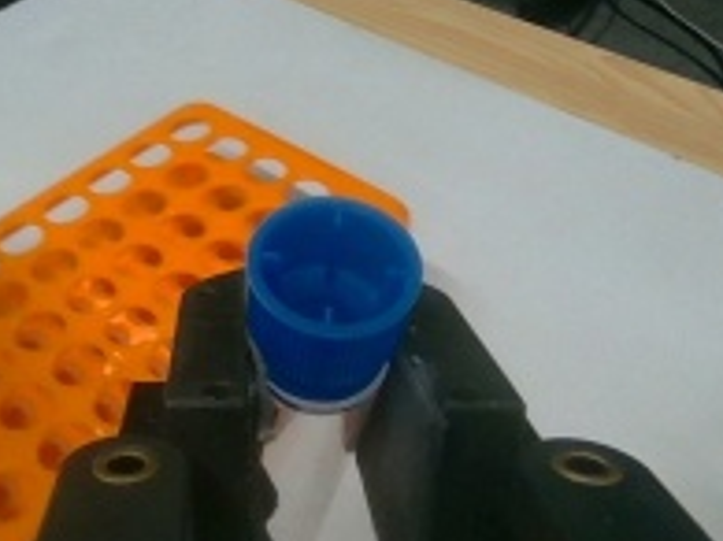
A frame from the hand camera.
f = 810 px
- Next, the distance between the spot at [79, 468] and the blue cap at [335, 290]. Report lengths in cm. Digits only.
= 3
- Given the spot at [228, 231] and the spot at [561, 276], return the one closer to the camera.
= spot at [228, 231]
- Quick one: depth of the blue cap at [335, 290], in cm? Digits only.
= 7
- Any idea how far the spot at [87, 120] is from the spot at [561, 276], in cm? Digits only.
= 26
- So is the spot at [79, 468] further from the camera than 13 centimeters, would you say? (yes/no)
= no
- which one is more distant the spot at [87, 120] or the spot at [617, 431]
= spot at [87, 120]
